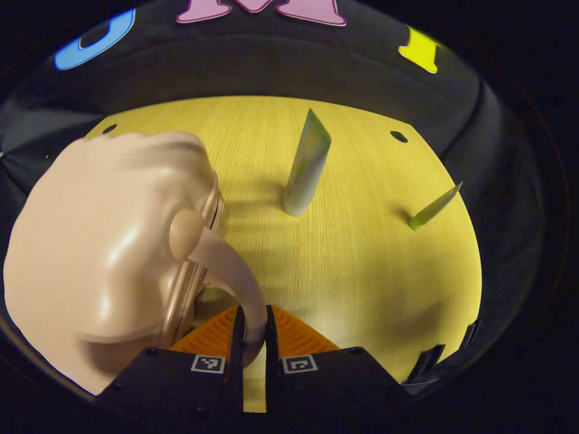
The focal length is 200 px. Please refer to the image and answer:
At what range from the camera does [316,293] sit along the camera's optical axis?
0.699 feet

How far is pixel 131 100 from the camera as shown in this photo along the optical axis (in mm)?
344

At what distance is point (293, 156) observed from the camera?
31.5 cm

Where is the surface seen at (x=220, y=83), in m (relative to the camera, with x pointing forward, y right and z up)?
(0.377, -0.162, 0.414)

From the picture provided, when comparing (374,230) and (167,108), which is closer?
(374,230)

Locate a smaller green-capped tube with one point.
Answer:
(432,208)

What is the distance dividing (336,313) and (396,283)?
0.11 meters

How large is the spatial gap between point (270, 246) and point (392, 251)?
18.2 cm

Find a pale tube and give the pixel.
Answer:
(306, 166)

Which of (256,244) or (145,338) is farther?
(256,244)

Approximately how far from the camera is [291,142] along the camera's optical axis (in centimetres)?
33.2

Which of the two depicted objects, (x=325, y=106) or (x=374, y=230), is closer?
(x=374, y=230)

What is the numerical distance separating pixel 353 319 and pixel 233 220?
0.21m

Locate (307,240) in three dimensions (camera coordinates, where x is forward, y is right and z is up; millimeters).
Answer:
(247, 24, -34)

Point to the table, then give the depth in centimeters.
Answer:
(351, 283), 22.6 centimeters

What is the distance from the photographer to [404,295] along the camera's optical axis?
22.6cm

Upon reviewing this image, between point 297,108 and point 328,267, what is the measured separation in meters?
0.41

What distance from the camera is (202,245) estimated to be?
92mm

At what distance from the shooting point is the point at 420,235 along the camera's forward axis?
0.927 ft

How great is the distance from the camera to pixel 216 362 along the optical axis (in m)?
0.06
